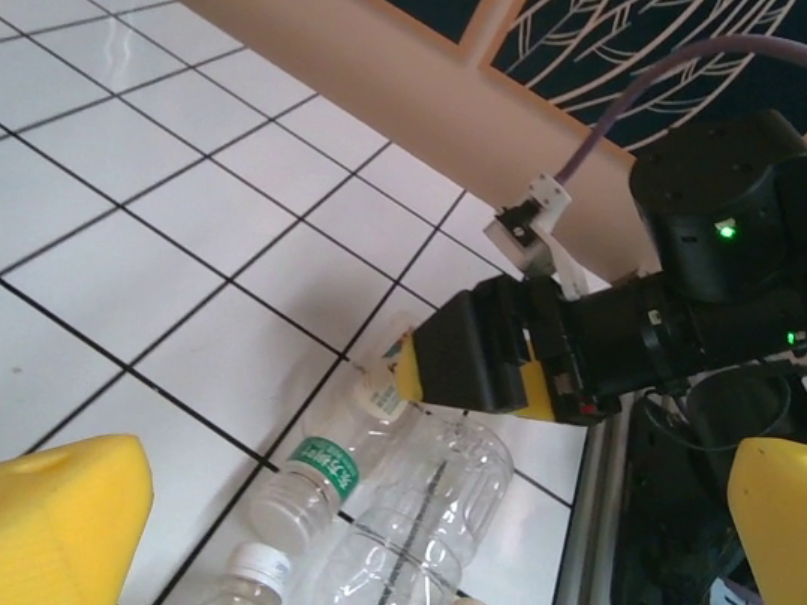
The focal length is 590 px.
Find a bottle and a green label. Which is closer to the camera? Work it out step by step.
Bottle: pixel (256, 569), depth ≈ 26.7 cm
Green label: pixel (319, 453), depth ≈ 31.9 cm
Compare the depths: 26.7 < 31.9
Answer: bottle
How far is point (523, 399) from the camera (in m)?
0.281
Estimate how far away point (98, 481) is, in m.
0.080
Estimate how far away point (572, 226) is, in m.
0.715
